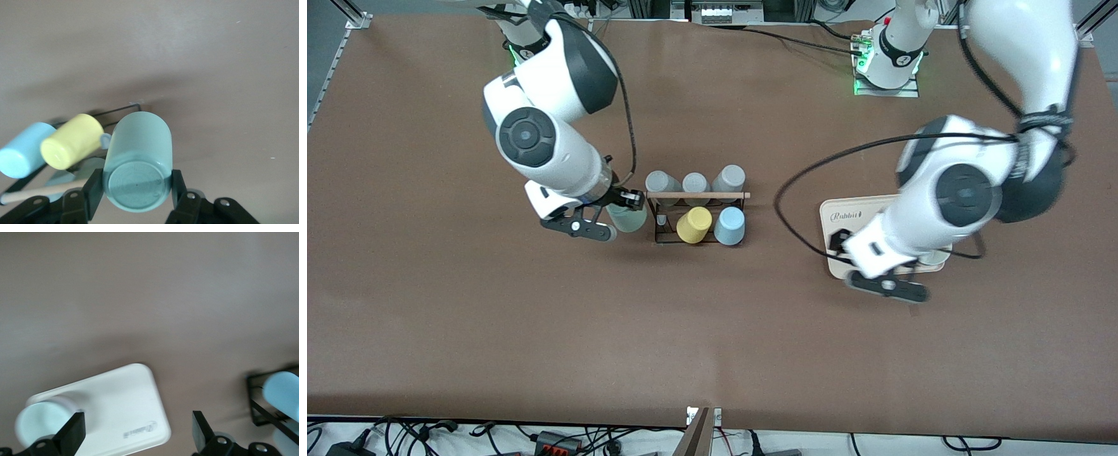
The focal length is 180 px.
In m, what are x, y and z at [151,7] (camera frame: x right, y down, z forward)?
(0.002, -0.206, 0.351)

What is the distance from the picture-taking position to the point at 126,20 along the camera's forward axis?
359mm

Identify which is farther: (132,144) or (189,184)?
(189,184)

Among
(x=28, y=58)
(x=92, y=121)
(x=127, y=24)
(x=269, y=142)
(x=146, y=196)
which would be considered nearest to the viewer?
(x=146, y=196)

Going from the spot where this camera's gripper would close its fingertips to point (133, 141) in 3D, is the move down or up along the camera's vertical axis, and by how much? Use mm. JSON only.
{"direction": "up", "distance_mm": 36}

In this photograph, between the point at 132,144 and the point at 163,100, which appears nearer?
the point at 132,144

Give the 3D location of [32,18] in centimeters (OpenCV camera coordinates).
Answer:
(-24.1, -19.3, 36.5)

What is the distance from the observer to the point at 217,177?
1.502ft

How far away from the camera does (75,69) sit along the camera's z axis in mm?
392

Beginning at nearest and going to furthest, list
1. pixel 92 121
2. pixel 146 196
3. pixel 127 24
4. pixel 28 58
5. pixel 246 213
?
pixel 246 213 → pixel 146 196 → pixel 92 121 → pixel 127 24 → pixel 28 58

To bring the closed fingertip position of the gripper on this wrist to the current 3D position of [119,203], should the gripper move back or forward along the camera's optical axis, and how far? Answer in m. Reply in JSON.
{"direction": "back", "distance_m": 0.020}

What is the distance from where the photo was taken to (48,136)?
0.951ft

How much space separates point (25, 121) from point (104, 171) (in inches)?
15.56

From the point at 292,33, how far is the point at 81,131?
0.444 m

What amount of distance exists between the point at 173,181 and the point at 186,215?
44 millimetres

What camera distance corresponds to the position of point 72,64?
389mm

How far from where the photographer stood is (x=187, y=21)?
35.5 cm

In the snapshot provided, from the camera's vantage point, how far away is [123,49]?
14.79 inches

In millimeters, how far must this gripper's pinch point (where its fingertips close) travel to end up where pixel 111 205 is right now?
402

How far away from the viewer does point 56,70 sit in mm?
394

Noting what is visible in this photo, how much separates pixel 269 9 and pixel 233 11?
0.065 metres

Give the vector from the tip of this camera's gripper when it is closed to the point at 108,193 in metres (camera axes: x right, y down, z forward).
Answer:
(-0.022, 0.004, -0.022)

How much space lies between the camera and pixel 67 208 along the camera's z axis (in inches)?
3.97

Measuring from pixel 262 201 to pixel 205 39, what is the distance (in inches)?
17.30

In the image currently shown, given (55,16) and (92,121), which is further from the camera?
(55,16)

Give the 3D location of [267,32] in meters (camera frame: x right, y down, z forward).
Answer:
(0.232, -0.160, 0.356)

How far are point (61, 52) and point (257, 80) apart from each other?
0.422 meters
